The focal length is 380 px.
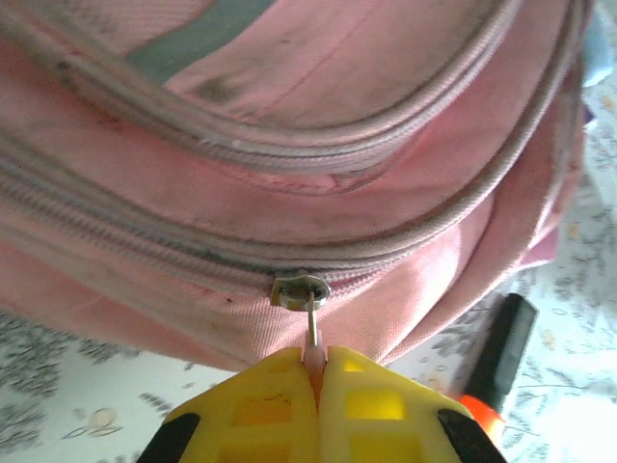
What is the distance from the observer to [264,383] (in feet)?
0.25

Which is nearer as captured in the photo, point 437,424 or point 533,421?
point 437,424

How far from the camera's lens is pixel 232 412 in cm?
6.7

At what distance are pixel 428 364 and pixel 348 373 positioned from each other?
149 millimetres

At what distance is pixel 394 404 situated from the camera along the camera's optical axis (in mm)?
70

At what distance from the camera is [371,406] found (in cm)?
7.2

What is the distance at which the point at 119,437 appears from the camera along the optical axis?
0.15 metres

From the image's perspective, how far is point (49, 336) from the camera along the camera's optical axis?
0.15 m

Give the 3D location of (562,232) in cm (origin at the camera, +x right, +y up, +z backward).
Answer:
(18.5, -0.1, -27.4)

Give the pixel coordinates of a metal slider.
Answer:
[301,289]

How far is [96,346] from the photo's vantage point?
0.497ft

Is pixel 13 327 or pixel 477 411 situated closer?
pixel 13 327

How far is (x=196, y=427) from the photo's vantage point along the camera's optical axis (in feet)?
0.20

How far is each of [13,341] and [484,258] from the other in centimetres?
18.9

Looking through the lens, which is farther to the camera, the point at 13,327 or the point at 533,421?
the point at 533,421

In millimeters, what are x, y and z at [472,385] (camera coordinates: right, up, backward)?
(90, -86, -208)

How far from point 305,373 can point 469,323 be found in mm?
176

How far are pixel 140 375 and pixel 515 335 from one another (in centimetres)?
20.2

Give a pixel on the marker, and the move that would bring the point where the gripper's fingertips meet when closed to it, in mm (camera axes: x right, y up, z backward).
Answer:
(496,352), offset (105, -35, -121)
